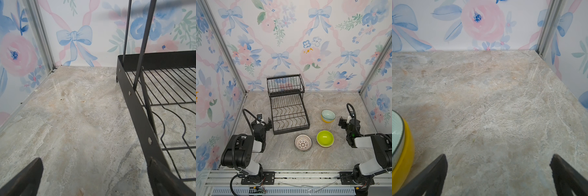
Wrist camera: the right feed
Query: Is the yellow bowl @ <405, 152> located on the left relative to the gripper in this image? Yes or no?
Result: Yes.
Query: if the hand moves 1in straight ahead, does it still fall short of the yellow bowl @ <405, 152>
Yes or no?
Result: No.
